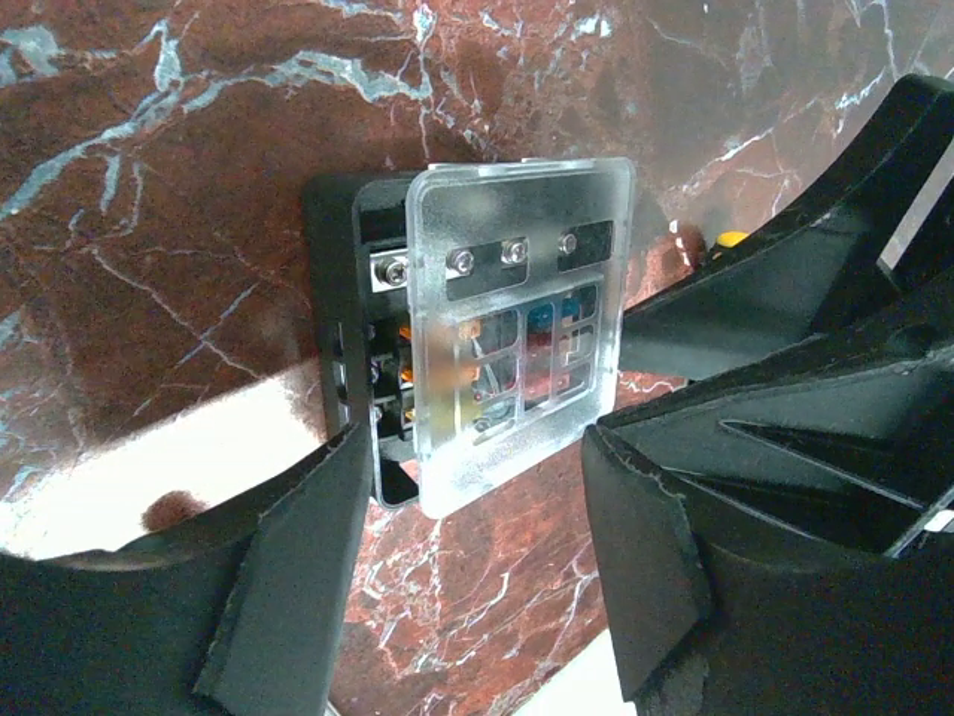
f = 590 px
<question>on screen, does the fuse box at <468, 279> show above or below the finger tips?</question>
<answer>Above</answer>
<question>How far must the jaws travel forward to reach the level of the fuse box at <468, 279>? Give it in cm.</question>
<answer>2.4</answer>
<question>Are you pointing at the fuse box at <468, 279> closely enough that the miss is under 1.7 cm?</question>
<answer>No</answer>
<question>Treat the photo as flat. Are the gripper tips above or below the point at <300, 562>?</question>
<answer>Above</answer>
